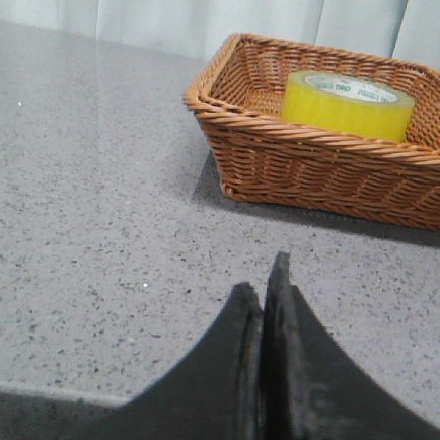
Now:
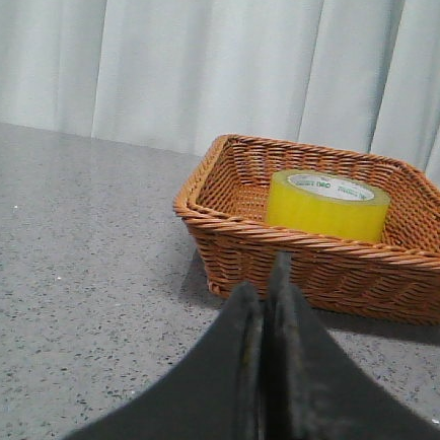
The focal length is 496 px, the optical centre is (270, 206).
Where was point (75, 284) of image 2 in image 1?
[83, 181]
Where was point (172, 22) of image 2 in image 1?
out of view
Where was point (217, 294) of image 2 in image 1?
[230, 196]
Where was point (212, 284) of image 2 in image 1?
[225, 185]
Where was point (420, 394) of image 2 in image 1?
[437, 297]
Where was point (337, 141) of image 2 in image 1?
[356, 46]
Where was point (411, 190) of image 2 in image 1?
[435, 96]
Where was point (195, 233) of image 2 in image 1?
[207, 129]
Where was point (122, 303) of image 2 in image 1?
[132, 201]
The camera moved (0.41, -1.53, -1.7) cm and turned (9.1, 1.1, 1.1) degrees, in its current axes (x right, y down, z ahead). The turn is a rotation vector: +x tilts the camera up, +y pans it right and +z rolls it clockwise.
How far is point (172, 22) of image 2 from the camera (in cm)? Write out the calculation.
In image 1: out of view, so can't triangulate
Depth by eye ≈ 72.4 cm
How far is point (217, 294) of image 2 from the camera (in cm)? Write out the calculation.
In image 1: (230, 196)
Lens distortion: small
Corrected for the turn = (230, 196) rotated by (-9.1, -1.1, -1.1) degrees = (221, 276)
Shift in y = 276 - 294 = -18 px
Pixels from centre = 276 - 206 = 70 px
Depth = (focal length × move down - pixels from centre × move ahead) / shift = (496 × (-1.53) - 70 × (-1.7)) / (-18) = (-758.88 - (-119)) / (-18) = -639.88 / (-18) = 35.5 cm
